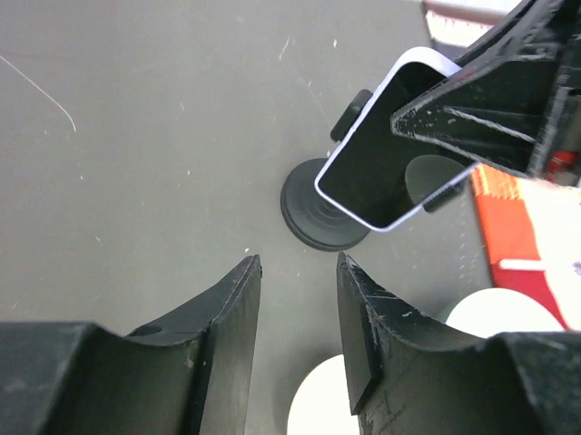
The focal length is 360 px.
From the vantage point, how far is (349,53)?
1.679ft

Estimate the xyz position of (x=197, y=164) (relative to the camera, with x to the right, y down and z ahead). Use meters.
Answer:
(-0.109, -0.060, 0.395)

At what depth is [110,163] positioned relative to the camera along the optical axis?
371 millimetres

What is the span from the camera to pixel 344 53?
50.9 cm

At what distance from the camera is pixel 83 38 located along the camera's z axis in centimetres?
41.5

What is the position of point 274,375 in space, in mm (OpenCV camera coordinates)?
(-20, 152, 339)

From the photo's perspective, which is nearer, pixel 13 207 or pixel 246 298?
pixel 246 298

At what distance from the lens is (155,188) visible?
37.4 cm

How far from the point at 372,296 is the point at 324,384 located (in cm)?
23.3

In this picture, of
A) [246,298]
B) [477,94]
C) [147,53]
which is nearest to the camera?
[246,298]

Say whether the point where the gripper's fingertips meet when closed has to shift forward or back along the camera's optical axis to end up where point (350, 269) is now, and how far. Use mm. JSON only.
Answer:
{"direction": "back", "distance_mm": 27}

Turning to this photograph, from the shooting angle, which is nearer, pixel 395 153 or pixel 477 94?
pixel 477 94

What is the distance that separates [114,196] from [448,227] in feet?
1.278

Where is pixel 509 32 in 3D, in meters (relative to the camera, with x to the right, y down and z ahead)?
(0.092, -0.080, 0.150)

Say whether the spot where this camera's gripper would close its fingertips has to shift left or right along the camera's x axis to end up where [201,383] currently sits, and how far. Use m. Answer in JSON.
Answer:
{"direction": "left", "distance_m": 0.018}

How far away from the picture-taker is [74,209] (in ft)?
1.138

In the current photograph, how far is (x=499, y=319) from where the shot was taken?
0.366 meters

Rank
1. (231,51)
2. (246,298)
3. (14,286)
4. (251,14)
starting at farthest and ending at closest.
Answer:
(251,14), (231,51), (14,286), (246,298)

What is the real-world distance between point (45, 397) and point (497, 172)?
0.557 metres

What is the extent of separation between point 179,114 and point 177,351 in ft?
1.325

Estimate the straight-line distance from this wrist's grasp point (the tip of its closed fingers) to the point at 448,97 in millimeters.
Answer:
114

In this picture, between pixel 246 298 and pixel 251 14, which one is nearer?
pixel 246 298

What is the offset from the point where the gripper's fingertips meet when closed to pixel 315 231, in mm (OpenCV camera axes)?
(21, -5, 236)

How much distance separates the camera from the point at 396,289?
0.401m

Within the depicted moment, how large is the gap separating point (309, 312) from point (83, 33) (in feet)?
1.373

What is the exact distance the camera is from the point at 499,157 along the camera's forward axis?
0.599 ft

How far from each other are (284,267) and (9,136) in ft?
1.020
